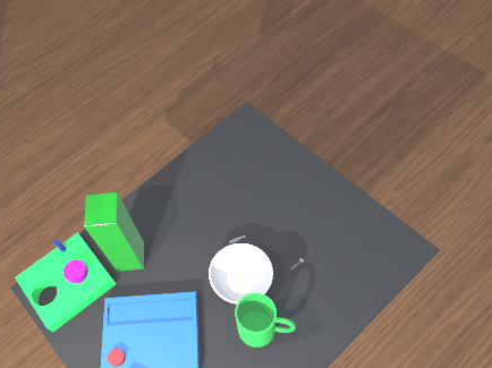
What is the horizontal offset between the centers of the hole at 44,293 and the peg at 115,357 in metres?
0.207
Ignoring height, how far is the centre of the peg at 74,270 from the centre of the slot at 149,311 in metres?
0.176
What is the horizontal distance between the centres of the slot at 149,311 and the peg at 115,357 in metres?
0.105
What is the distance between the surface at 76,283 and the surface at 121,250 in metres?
0.136
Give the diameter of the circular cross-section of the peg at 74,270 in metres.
0.046
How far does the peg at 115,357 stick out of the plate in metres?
0.010
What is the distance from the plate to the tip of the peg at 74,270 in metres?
0.018
